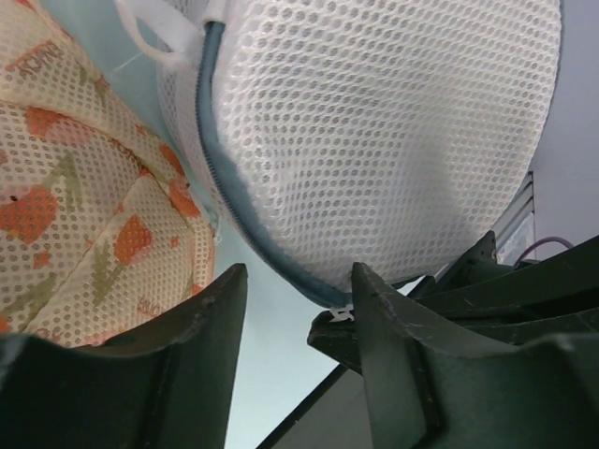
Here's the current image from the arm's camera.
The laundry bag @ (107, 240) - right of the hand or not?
no
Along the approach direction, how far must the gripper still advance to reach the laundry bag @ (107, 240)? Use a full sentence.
Along the gripper's pointing direction, the laundry bag @ (107, 240) lies ahead of the fingertips by 0.4 inches.
